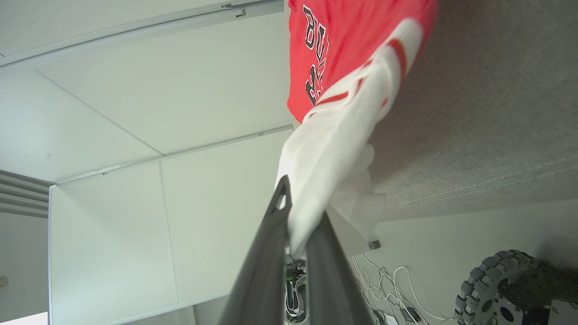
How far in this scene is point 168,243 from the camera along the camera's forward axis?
43.73 inches

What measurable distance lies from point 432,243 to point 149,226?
1248 millimetres

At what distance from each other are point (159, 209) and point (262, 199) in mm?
538

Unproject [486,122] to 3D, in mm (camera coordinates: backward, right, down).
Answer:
(-125, 113, -23)

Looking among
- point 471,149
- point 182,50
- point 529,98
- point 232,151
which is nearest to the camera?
point 529,98

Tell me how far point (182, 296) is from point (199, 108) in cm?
89.0

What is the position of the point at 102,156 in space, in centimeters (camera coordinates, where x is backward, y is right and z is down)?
(-103.6, -88.9, -2.3)

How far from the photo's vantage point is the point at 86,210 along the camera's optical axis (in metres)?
1.107

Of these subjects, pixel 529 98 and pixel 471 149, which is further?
pixel 471 149

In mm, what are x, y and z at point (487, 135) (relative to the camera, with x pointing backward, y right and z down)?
(-129, 117, -15)

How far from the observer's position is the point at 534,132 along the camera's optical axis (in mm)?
107

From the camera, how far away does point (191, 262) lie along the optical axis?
1097mm

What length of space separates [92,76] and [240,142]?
73.0cm

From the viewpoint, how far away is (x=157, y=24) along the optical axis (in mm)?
614

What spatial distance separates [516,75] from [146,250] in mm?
1371

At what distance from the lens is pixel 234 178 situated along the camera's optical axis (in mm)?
1241

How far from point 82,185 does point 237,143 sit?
83.6 centimetres

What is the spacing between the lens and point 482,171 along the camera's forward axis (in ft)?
0.483

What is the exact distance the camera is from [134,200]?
114.8cm

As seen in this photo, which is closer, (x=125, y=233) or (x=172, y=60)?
(x=172, y=60)

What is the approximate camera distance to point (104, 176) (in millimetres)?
1158

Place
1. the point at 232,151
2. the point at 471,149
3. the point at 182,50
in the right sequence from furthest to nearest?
1. the point at 232,151
2. the point at 182,50
3. the point at 471,149
